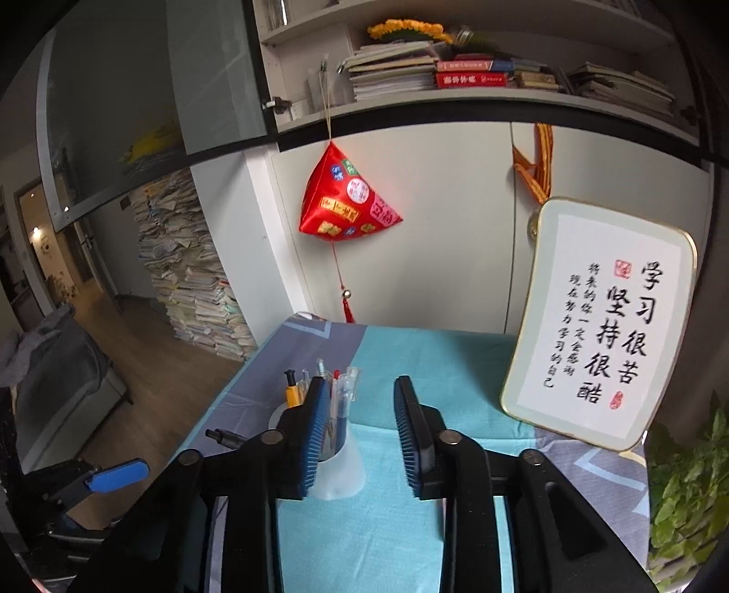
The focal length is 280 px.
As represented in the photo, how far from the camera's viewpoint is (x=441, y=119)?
41.4cm

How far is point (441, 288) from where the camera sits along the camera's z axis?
61.8 centimetres

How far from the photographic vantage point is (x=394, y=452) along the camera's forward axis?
0.276 meters

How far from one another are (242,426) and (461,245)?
1.673 feet

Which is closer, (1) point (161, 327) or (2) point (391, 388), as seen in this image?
(2) point (391, 388)

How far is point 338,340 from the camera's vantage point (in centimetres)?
45.5

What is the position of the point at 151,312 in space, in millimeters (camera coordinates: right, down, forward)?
(-1876, 9, 1983)

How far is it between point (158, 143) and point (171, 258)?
1.867ft

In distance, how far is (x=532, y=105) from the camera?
33.2cm

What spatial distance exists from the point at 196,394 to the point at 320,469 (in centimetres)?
122.5

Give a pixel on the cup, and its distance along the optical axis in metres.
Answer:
(335, 461), 0.194 metres

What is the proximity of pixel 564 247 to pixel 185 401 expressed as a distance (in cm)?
143.5

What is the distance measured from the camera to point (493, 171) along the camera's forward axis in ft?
1.404

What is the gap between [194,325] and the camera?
1.313 metres

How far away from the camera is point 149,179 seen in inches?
12.84

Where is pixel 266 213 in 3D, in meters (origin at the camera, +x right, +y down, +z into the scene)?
(-0.231, -0.237, 0.624)

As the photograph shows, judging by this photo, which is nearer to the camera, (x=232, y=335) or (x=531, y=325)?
(x=531, y=325)

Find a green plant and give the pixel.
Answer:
[688,493]
